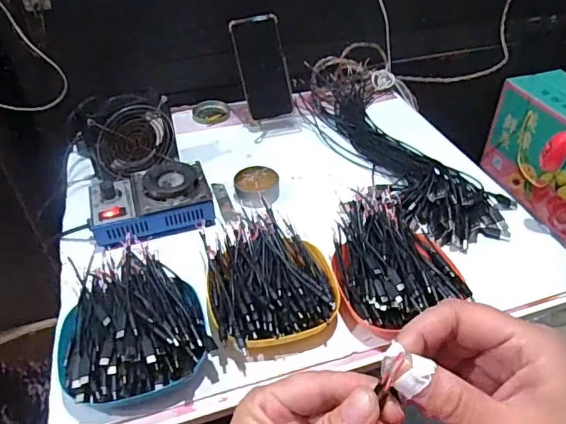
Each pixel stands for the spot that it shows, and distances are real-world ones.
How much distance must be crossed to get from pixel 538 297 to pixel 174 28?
0.706 metres

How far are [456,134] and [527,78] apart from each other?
20.0 cm

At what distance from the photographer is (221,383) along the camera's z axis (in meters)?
0.481

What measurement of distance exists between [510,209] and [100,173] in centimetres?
58.0

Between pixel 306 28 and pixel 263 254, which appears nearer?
pixel 263 254

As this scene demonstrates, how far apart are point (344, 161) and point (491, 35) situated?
0.454 meters

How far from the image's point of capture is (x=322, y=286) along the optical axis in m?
0.522

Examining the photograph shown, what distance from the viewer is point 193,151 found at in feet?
2.588

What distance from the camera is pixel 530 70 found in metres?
1.057

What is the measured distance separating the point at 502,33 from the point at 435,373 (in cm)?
91.5

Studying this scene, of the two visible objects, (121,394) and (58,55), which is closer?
(121,394)

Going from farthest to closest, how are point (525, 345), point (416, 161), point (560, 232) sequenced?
point (560, 232) > point (416, 161) > point (525, 345)

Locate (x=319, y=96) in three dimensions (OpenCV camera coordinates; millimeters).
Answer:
(66, -210, 887)

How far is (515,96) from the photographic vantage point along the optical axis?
102.5 centimetres

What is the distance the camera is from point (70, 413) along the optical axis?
0.457 meters

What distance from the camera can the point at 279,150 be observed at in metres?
0.790

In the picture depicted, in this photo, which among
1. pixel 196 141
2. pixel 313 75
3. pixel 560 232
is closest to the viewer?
pixel 196 141

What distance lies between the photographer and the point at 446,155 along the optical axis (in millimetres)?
765

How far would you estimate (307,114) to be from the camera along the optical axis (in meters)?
0.852

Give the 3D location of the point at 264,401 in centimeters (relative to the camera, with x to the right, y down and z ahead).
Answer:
(-0.9, 9.8, 25.3)

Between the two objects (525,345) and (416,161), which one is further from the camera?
(416,161)

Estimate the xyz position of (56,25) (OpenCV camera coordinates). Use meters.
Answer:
(-0.341, -0.282, 0.757)

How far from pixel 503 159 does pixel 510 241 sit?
56.8 cm
